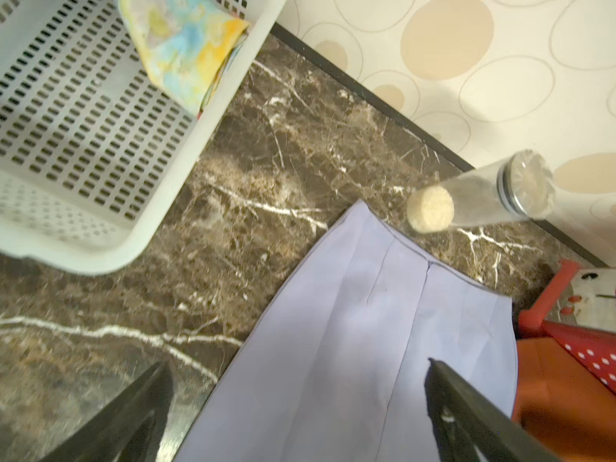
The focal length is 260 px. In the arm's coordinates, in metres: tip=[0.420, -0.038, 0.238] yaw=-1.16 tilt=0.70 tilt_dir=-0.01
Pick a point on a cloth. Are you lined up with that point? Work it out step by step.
Cloth: pixel (317, 393)
Going straight down, the gripper lands at: (236, 306)
Offset right in the image ≈ 0.104 m
Offset up in the image ≈ -0.103 m
Image right, in the arm's axes = (cos(yaw), sin(yaw)) = (cos(-1.16), sin(-1.16)) = (0.399, -0.917)
Image up, in the arm's axes = (-sin(yaw), cos(yaw)) = (0.917, 0.399)
Move = offset right · image right + offset up · image up = 0.104 · (0.399, -0.917) + (-0.103) · (0.917, 0.399) = (-0.053, -0.136) m
New position = tip + move = (0.420, -0.038) + (-0.053, -0.136) = (0.367, -0.174) m
Distance to move = √((-0.053)² + (-0.136)²) = 0.146 m
Lined up (within 0.02 m)? 0.146 ≥ 0.02, so no
